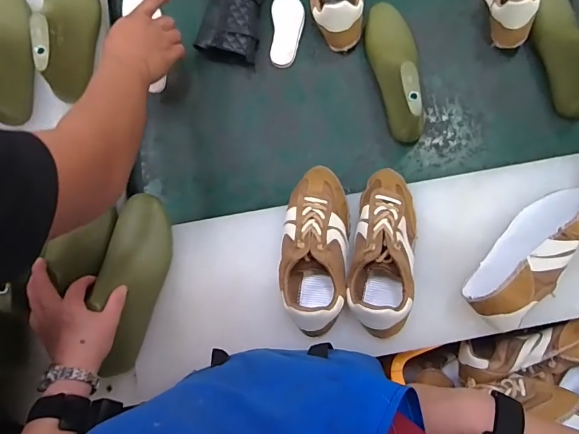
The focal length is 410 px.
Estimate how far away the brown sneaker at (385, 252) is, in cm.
56.4
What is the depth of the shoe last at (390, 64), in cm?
67.2
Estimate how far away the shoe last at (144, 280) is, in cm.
55.1
